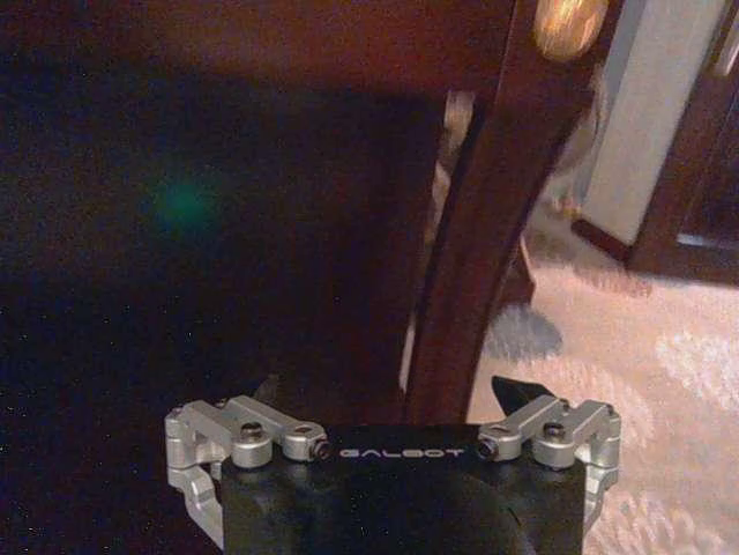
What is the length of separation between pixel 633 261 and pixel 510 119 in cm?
176.6

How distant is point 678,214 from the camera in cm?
170.9

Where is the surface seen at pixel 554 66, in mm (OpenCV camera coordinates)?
(123, -139, 291)

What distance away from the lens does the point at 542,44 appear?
28.3 cm

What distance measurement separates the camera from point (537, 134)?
0.327 m

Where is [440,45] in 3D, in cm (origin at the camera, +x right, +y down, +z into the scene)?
(4.7, -14.6, 28.0)

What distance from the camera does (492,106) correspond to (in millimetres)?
311

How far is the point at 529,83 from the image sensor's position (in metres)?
0.295

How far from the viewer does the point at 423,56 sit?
28.2cm

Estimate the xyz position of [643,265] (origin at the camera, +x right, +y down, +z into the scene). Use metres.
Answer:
(1.115, -0.059, 1.791)

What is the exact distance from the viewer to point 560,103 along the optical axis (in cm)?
30.5

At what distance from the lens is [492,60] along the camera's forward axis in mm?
287

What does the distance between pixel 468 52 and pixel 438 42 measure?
0.067ft

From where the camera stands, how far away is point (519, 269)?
123.4 centimetres

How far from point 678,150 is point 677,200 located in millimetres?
185
